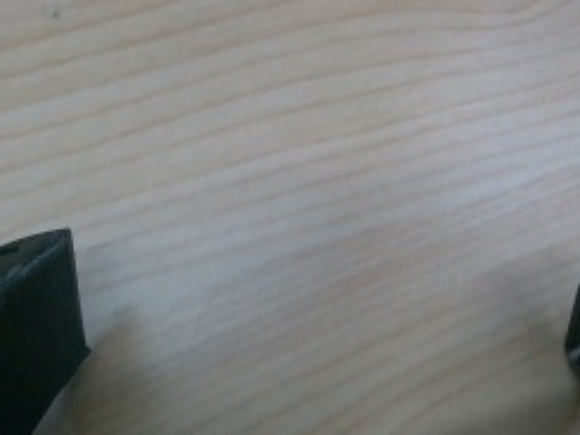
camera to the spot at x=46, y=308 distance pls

Looks like 7.7 cm.

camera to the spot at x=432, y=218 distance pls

Looks like 11.7 cm.

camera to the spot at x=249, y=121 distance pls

Looks like 13.0 cm.

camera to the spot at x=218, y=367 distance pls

Looks like 10.3 cm.

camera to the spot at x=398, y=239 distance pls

Looks like 11.5 cm.

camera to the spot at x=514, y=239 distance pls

Looks like 11.5 cm.

